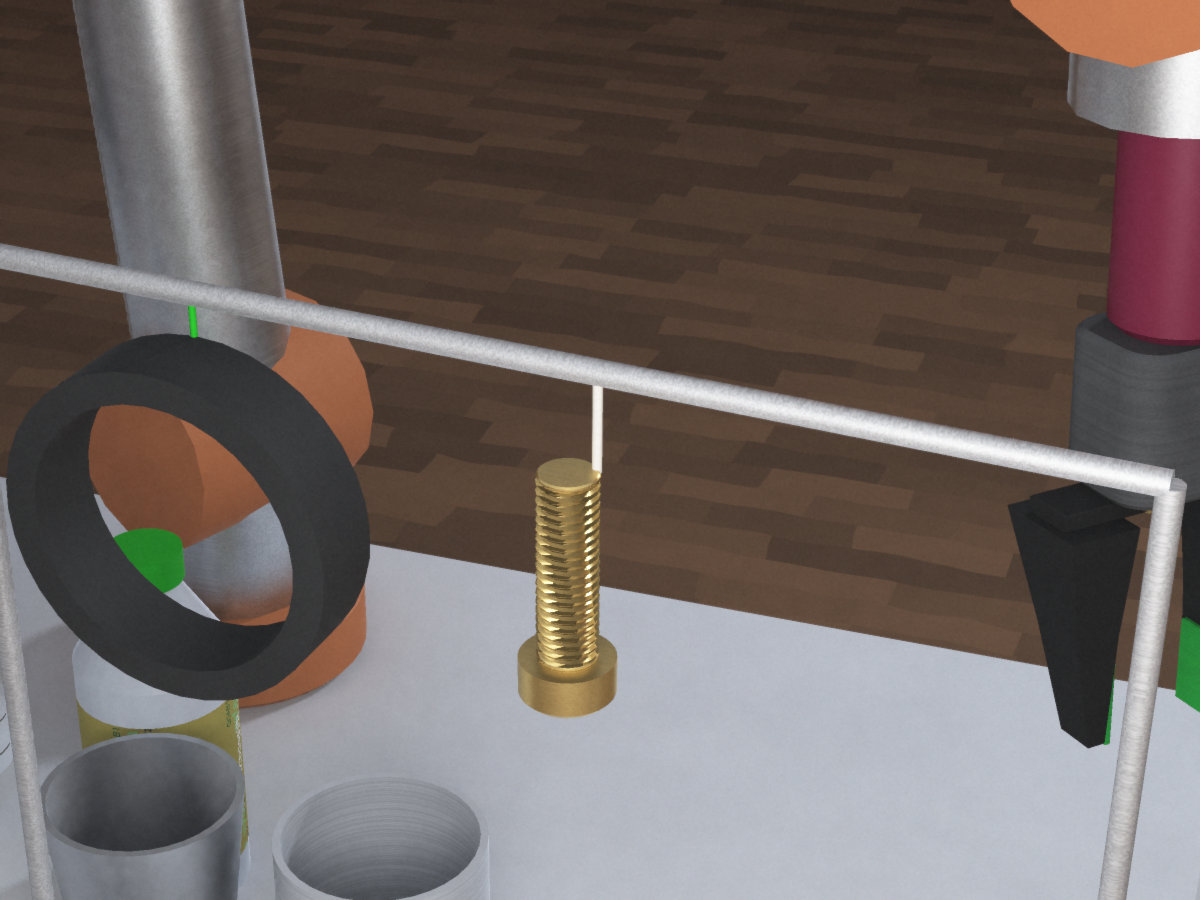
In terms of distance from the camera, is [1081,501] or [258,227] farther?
[258,227]

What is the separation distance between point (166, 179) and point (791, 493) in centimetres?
160.5

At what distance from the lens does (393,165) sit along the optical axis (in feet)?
11.080

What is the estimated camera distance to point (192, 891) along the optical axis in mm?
849

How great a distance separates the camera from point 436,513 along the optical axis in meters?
2.489

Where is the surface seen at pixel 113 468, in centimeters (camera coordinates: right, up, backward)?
(-22.0, -0.8, -105.4)

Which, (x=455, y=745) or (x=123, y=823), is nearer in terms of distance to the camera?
(x=123, y=823)

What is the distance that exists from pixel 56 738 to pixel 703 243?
215.6 cm

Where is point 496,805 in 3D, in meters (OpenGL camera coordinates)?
(-0.045, -0.155, -1.015)

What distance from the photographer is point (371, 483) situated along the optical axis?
2546mm

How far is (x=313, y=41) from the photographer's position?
3.865m

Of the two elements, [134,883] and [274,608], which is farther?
[274,608]

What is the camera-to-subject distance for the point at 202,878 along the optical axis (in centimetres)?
84.9

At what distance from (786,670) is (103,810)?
1.161 feet

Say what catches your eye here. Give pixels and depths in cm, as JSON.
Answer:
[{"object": "bolt", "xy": [567, 598], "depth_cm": 56.3}]

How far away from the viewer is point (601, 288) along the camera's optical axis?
118.30 inches

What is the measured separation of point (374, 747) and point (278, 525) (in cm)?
11.1

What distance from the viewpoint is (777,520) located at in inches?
97.77
